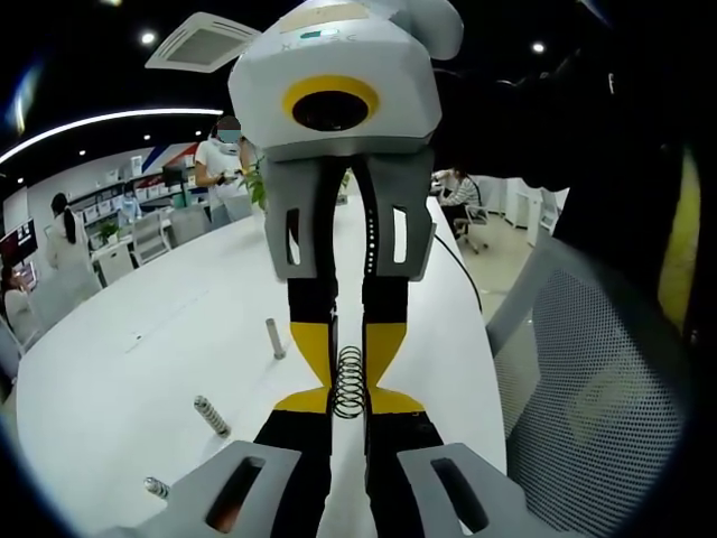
Question: What's the camera's distance to the spot at (538,327)?
Answer: Approximately 8.7 inches

Question: How far away does the spot at (268,413) sit from the point where this was shot?
Answer: Approximately 8.3 inches

Question: what is distance of the spot at (468,262) to the camera
Answer: Approximately 98.3 inches

Question: Camera distance of the spot at (334,156)?
Answer: Approximately 3.9 inches

Question: Can you tell how far the spot at (427,155) is from the camera?
Answer: Approximately 3.8 inches

Question: What's the depth to the spot at (319,147)?
Answer: Approximately 3.5 inches

